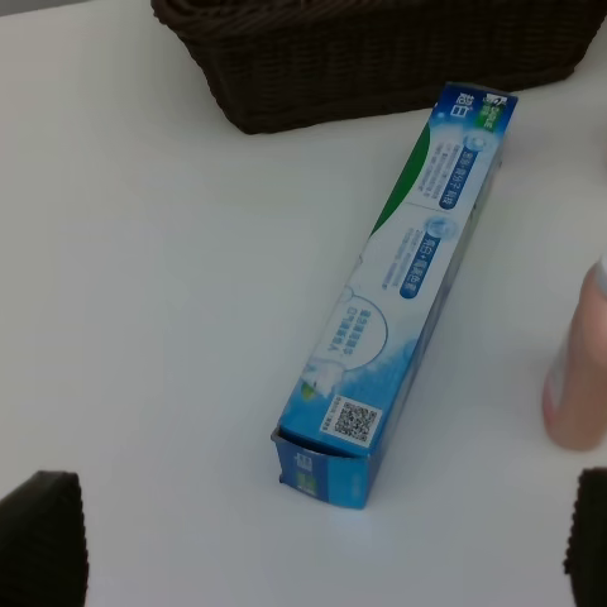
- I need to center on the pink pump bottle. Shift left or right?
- The answer is right.
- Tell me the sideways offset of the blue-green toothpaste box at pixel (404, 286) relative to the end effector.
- From here, 1.6 inches right.
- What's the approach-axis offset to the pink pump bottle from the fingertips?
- 6.6 inches more.
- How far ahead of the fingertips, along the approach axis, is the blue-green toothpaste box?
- Around 8.9 inches forward.
